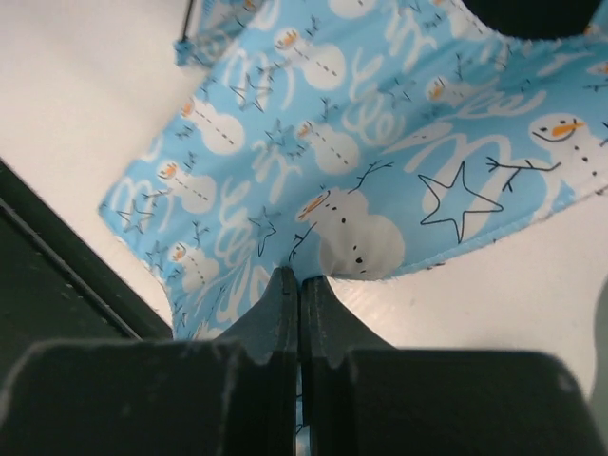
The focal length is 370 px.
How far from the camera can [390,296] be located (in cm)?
33.7

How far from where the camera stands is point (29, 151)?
324 mm

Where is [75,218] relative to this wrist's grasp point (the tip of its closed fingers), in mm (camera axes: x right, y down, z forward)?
(-205, -28, 176)

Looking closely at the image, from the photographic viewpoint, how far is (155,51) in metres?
0.328

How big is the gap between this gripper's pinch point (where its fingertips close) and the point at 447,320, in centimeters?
24.0

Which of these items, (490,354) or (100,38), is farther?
(100,38)

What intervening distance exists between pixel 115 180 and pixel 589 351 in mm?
465

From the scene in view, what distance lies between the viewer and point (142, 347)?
0.112ft

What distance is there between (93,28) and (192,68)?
95mm

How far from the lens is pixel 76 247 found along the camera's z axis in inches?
12.90

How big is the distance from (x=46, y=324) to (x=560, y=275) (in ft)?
1.557

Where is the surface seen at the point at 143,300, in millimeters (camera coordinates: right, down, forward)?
(-146, 62, 328)

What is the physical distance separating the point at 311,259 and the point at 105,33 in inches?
12.75

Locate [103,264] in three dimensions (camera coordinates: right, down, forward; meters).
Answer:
(-0.183, 0.030, 0.328)

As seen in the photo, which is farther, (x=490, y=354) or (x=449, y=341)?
(x=449, y=341)

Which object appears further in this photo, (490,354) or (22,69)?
(22,69)

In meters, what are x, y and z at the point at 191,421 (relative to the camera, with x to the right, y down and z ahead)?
(-0.009, 0.015, 0.030)

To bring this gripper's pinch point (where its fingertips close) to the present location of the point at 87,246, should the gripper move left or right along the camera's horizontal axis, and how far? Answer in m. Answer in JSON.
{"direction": "left", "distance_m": 0.195}

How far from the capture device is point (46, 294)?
326 millimetres

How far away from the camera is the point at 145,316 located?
32.8cm

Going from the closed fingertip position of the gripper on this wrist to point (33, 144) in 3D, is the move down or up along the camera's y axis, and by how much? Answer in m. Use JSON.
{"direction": "up", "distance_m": 0.094}

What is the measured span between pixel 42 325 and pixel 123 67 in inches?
9.48

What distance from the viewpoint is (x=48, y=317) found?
0.325 m

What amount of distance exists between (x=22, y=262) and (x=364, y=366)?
1.283ft

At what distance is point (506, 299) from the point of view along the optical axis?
1.124ft
